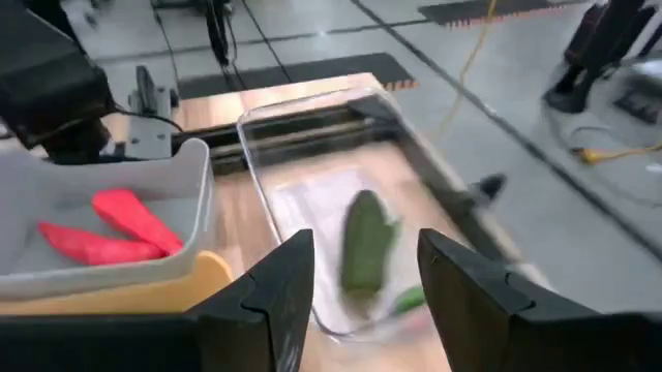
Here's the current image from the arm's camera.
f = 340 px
The forward offset of the chilli near (364, 246) from the gripper's fingertips along the gripper's axis is 16.9 cm.
